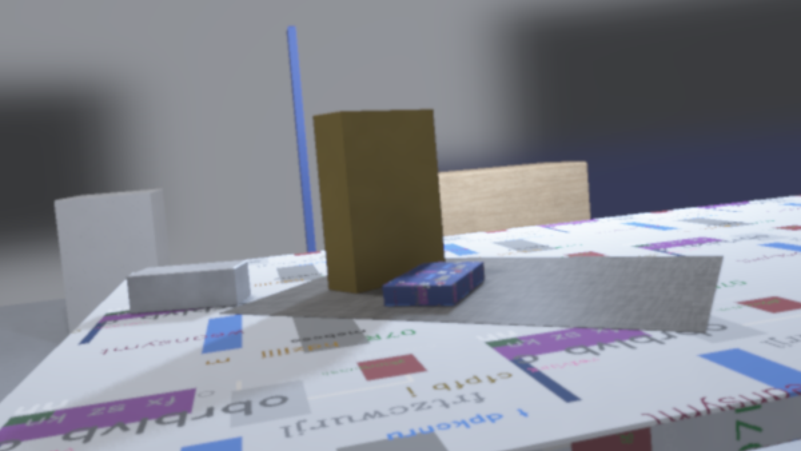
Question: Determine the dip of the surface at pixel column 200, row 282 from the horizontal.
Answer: 90°

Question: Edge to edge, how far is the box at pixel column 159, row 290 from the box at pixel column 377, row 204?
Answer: 0.095 meters

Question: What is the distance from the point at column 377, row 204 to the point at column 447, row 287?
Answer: 0.163 meters

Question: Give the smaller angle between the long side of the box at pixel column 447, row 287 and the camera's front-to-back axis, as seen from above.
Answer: 22°

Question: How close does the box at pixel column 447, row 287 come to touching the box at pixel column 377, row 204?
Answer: 0.019 meters

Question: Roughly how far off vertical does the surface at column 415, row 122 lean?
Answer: 0°

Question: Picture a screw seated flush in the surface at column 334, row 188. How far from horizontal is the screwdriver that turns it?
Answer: 0°

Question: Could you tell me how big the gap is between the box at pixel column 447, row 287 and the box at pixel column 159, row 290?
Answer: 0.182 meters

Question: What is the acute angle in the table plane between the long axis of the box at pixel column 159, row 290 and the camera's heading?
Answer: 86°

